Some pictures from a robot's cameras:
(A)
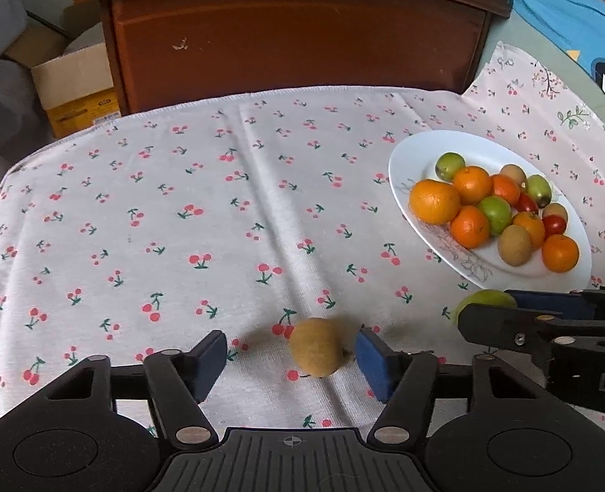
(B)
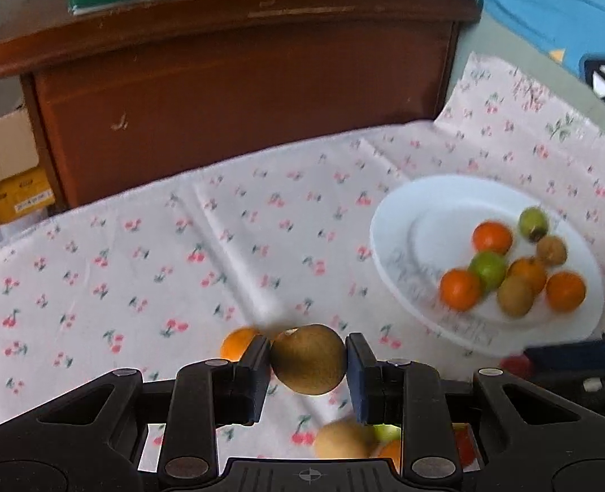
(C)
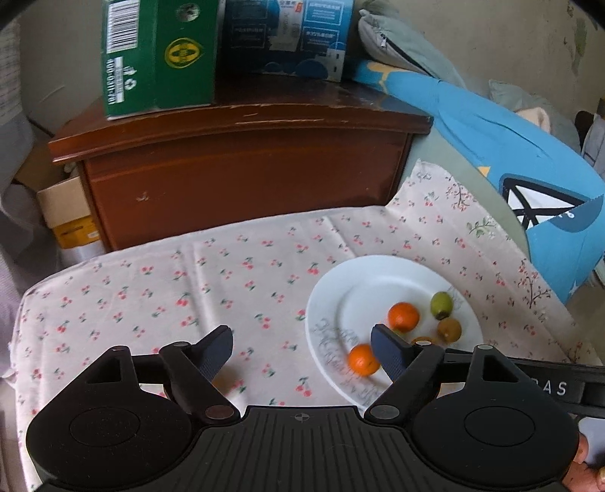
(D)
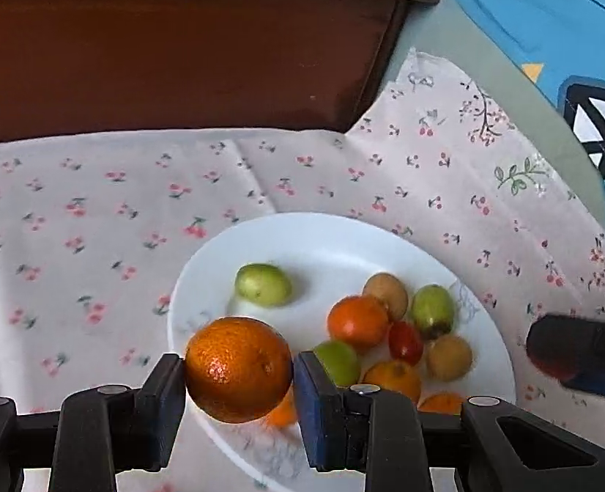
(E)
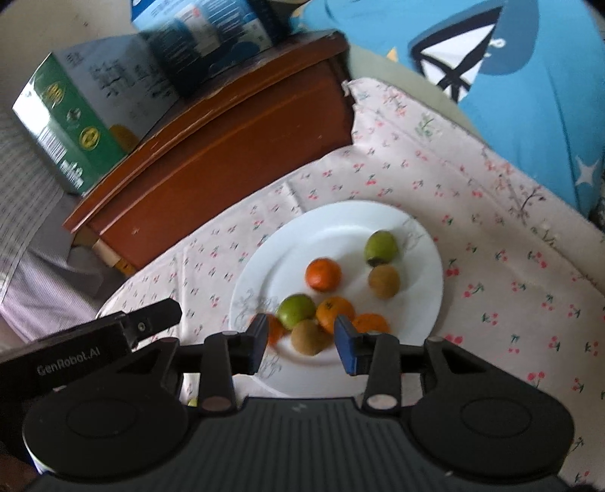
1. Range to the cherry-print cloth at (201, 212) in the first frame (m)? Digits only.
0.230
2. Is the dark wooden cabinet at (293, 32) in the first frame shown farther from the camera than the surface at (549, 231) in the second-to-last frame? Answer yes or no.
No.
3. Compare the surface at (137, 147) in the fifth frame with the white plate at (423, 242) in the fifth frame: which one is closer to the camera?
white plate at (423, 242) in the fifth frame
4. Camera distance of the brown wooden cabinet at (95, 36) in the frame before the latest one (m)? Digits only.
0.317
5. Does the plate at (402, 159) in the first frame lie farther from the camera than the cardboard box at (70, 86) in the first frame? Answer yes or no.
No.
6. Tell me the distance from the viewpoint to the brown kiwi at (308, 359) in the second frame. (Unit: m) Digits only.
0.140
